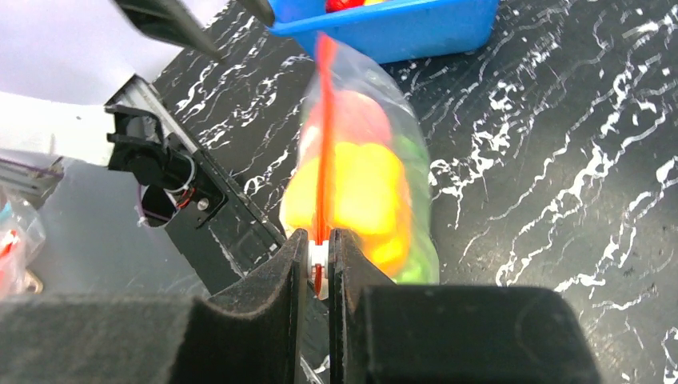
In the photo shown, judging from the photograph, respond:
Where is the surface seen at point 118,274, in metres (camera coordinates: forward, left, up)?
(0.562, 0.361, -0.128)

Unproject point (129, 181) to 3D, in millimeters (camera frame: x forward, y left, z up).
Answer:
(624, 380, 26)

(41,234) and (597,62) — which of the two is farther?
(41,234)

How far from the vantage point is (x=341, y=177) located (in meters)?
0.165

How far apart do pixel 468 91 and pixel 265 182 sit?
12.23 inches

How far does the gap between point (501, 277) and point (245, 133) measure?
424 millimetres

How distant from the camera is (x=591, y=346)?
326 mm

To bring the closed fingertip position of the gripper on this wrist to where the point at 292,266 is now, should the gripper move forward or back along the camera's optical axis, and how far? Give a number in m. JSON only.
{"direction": "back", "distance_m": 0.049}

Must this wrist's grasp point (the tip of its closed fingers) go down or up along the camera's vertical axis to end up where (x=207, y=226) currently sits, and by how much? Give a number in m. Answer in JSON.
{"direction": "down", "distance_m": 0.030}

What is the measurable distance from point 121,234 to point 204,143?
0.689ft

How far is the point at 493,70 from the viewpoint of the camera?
45.4 cm

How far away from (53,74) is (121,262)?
0.372 m

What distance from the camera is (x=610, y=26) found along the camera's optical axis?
0.421m

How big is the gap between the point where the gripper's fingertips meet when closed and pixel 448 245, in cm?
28.8

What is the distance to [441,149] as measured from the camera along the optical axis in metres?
0.442

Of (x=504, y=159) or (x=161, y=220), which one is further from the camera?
(x=161, y=220)

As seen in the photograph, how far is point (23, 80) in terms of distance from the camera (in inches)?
23.57

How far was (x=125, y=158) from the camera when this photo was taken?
44.9 centimetres

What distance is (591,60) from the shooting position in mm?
415

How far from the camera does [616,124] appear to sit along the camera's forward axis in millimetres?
382

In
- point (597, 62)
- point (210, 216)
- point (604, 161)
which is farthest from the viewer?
point (210, 216)

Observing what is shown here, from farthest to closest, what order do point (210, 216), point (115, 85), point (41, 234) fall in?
point (115, 85) > point (41, 234) > point (210, 216)

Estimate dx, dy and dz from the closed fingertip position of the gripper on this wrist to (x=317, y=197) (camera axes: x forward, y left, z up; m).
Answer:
(0.003, 0.001, 0.016)

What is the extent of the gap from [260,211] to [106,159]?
0.675ft

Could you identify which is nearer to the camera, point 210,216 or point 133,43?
point 210,216

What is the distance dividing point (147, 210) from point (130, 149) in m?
0.170

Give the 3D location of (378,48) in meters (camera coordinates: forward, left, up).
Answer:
(0.472, -0.053, 0.201)
